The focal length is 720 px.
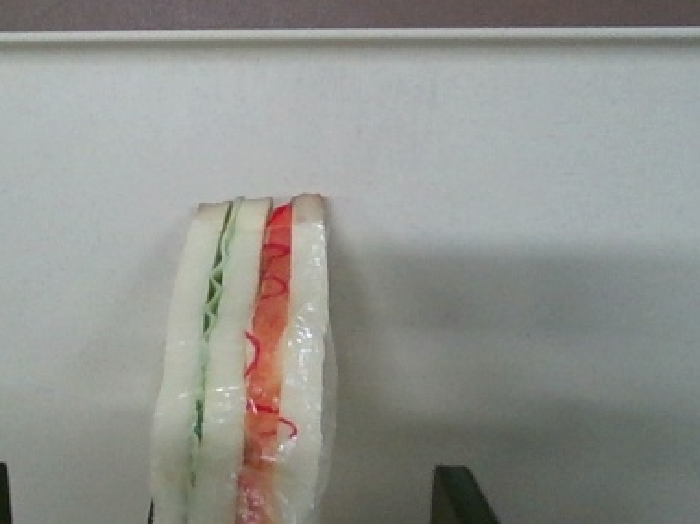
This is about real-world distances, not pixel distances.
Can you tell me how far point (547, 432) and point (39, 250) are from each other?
196 millimetres

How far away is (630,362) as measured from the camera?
0.26 m

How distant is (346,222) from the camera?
252 mm

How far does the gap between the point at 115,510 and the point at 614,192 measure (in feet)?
0.72

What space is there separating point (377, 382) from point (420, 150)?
85 mm

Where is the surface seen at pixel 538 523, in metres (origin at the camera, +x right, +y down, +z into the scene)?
(0.068, 0.096, 0.272)

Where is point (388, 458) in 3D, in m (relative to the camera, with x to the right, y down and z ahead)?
(0.014, 0.072, 0.268)

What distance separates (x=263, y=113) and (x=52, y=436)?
149mm

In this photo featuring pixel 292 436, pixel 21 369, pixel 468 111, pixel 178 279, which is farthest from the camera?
pixel 21 369

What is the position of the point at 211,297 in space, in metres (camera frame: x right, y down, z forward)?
(-0.043, 0.011, 0.218)

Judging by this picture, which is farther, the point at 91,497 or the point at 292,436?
the point at 91,497

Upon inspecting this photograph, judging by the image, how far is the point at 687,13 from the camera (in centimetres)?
23.9

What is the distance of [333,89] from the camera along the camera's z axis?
0.799 feet

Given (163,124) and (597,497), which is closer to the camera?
(163,124)

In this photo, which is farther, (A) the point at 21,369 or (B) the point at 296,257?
(A) the point at 21,369

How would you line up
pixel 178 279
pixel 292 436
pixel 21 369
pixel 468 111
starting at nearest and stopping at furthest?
pixel 292 436 → pixel 178 279 → pixel 468 111 → pixel 21 369

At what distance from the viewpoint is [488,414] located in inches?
10.40

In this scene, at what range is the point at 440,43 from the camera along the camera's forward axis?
9.45 inches

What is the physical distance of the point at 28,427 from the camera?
26.9 cm

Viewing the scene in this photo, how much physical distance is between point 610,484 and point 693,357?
0.05m

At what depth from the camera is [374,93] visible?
24.4 centimetres

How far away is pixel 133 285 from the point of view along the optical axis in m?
0.26

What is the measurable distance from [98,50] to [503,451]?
0.667 ft
